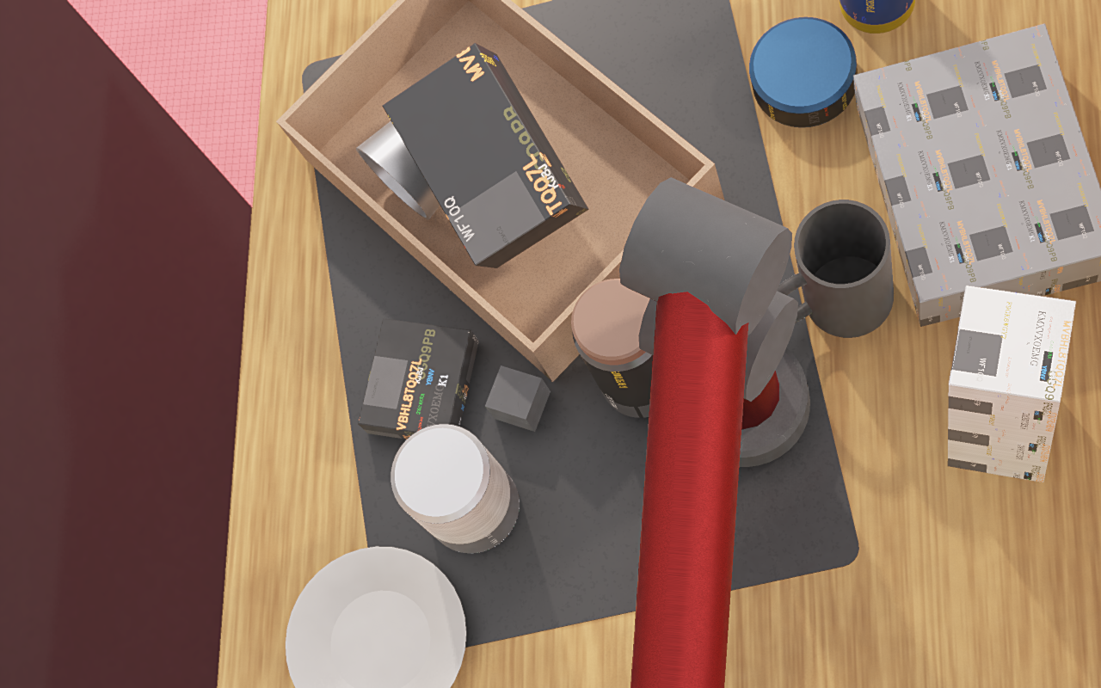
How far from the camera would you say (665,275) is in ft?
3.704

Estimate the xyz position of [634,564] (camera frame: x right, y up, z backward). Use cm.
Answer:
(6.3, -16.7, -140.3)

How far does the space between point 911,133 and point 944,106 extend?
1.30 inches

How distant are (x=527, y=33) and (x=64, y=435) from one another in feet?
1.817

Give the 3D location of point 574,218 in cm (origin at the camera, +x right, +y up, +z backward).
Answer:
(1.8, 9.8, -144.1)

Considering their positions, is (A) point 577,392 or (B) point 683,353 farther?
(A) point 577,392

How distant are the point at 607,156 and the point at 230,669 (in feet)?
1.664

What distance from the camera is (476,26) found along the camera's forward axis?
157.6 cm

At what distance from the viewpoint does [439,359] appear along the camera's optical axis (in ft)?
4.778

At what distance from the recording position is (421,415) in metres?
1.444

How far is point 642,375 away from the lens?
1342 millimetres

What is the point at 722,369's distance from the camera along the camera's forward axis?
1.125 metres

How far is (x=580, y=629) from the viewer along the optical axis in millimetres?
1397

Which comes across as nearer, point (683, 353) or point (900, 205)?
point (683, 353)

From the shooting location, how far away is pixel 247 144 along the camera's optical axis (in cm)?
229.7

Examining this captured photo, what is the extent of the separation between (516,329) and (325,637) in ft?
0.918

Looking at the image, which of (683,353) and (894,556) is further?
(894,556)
